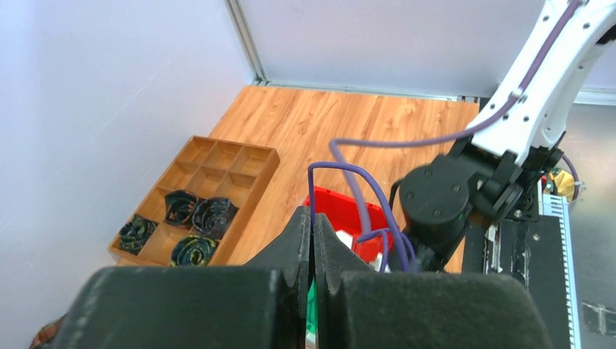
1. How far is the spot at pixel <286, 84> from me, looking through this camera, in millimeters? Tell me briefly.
Roughly 1070 millimetres.
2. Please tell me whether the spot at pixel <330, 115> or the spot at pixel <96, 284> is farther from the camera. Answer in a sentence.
The more distant is the spot at pixel <330, 115>.
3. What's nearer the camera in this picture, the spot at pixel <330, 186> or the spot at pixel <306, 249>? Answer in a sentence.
The spot at pixel <306, 249> is closer to the camera.
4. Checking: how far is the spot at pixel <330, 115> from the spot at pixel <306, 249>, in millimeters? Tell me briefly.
795 millimetres
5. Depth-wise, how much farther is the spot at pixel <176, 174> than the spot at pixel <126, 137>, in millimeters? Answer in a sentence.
The spot at pixel <176, 174> is 126 millimetres farther back.
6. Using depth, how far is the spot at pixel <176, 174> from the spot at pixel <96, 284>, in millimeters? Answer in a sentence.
It comes to 846 millimetres.
